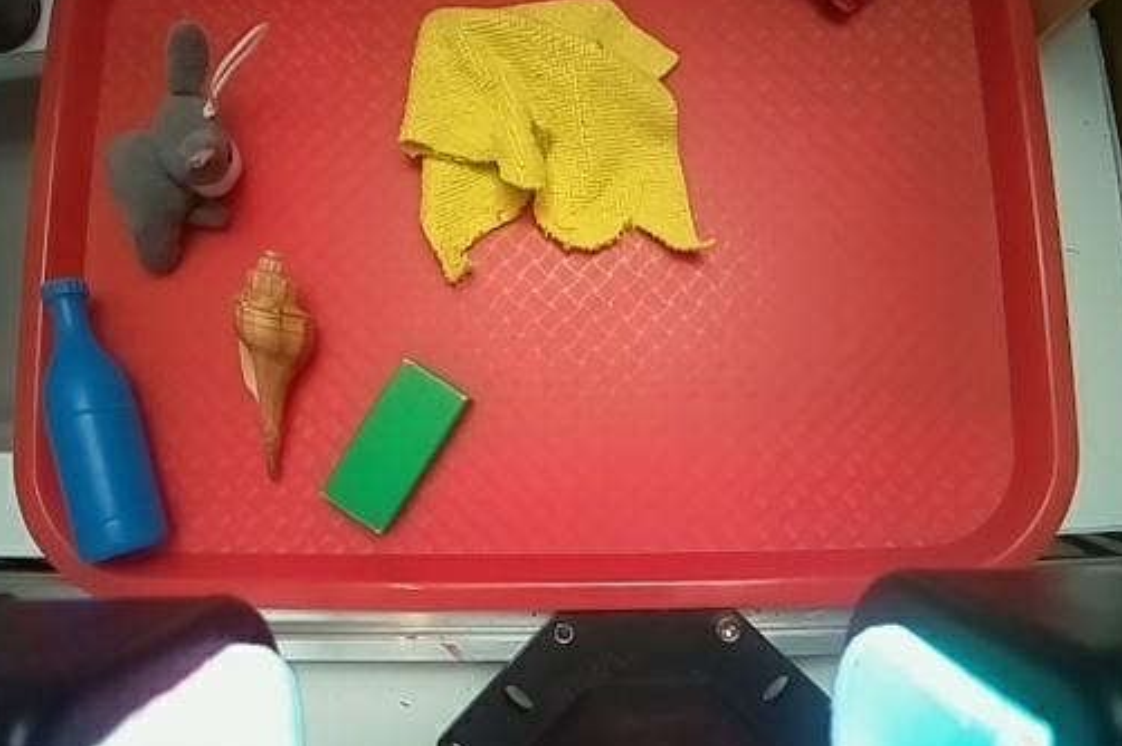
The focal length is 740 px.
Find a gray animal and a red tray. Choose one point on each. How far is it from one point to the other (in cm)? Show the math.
Gray animal: at (170, 170), depth ≈ 27.7 cm
Red tray: at (870, 412), depth ≈ 29.3 cm
Offset across the image ≈ 28.9 cm
Depth offset = 29.3 - 27.7 = 1.6 cm
Straight-line distance = √(offset across the image² + depth offset²) = √(28.9² + 1.6²) = 28.9 cm
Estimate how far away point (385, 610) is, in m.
0.29
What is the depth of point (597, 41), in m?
0.30
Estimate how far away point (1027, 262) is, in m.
0.29
